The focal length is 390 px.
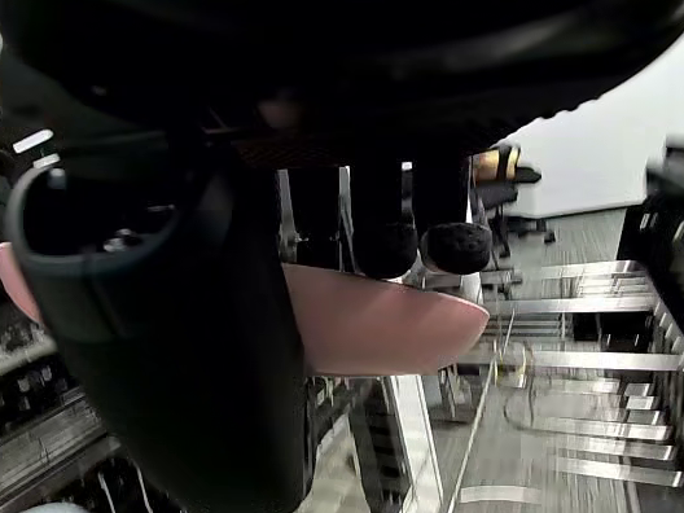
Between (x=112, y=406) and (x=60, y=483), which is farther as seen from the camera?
(x=60, y=483)

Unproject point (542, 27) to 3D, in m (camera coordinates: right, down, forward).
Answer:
(0.023, -0.026, 0.047)

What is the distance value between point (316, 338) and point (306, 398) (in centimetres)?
1.6

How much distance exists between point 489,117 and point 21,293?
11.8 centimetres

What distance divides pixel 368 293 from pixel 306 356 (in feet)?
0.07

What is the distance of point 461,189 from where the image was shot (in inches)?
4.37

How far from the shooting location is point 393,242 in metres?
0.12

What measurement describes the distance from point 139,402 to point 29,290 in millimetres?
21

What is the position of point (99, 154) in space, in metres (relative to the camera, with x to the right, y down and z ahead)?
(-0.033, -0.014, 0.054)

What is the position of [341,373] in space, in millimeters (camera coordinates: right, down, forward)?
(0, 28, 93)

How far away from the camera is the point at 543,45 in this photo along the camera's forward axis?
4.9 cm

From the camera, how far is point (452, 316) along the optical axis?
98 mm

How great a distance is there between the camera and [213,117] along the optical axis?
5.9 centimetres

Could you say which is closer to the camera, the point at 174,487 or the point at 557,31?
the point at 557,31

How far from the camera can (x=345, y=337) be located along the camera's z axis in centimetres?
9.0

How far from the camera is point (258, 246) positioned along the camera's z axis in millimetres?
61

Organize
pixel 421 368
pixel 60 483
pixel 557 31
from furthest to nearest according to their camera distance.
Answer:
pixel 60 483
pixel 421 368
pixel 557 31

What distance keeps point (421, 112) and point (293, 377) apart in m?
0.05

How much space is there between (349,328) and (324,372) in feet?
0.04

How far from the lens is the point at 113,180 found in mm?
54

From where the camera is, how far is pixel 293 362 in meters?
0.07

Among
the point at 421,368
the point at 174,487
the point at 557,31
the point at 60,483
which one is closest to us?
the point at 557,31

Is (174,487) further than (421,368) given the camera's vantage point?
No
